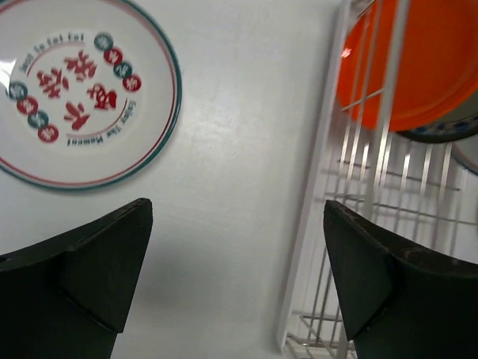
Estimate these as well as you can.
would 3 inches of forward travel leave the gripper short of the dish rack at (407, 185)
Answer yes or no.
yes
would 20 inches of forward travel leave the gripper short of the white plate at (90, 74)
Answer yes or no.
no
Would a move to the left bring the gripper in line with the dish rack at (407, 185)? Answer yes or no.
no
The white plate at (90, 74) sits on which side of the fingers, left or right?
Left for the white plate at (90, 74).
